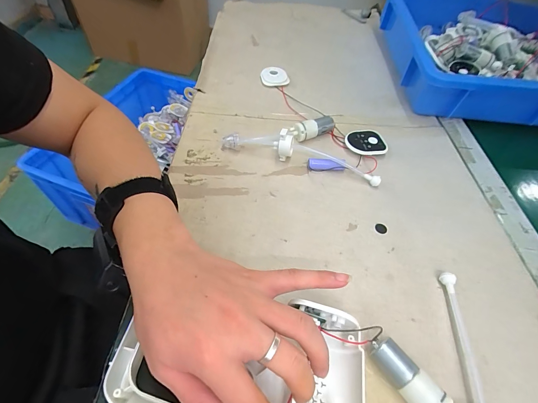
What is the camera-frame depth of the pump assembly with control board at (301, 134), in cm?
43.1
